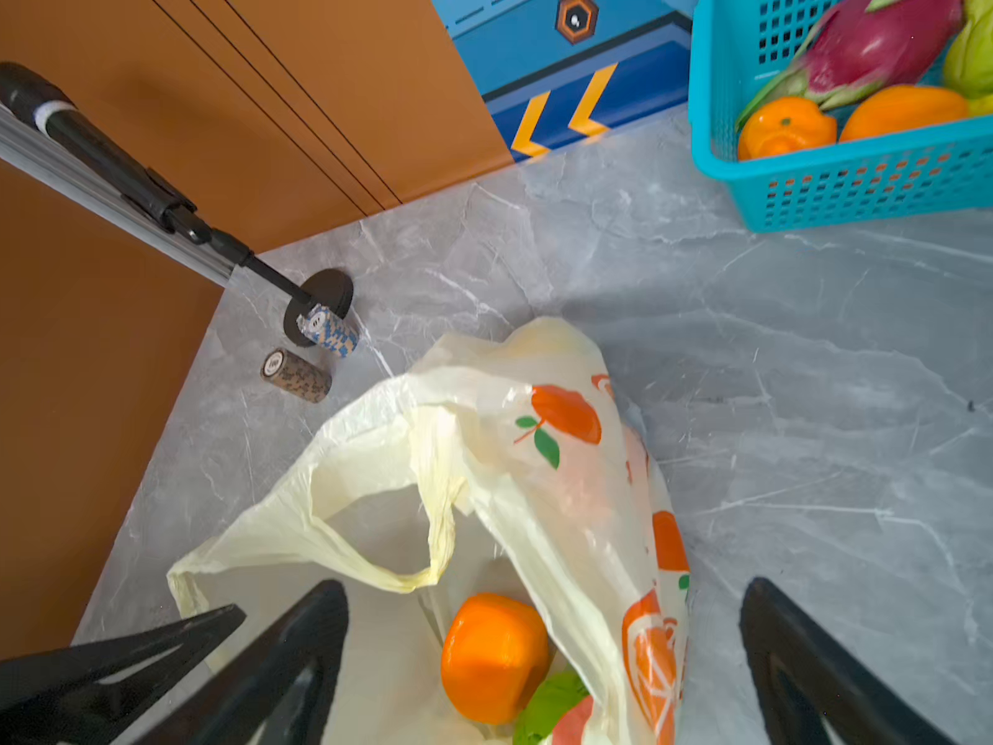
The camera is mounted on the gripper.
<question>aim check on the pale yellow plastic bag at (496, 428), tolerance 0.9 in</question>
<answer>No.</answer>
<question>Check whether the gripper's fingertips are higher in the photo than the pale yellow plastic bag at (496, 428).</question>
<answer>No.</answer>
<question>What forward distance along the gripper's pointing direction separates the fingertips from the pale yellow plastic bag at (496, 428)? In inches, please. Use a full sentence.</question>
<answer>Looking down the gripper's axis, the fingertips are behind the pale yellow plastic bag at (496, 428) by 4.0 in.</answer>
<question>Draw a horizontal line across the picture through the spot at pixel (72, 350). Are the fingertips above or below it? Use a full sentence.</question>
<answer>The fingertips appear below the spot at pixel (72, 350) in the picture.</answer>
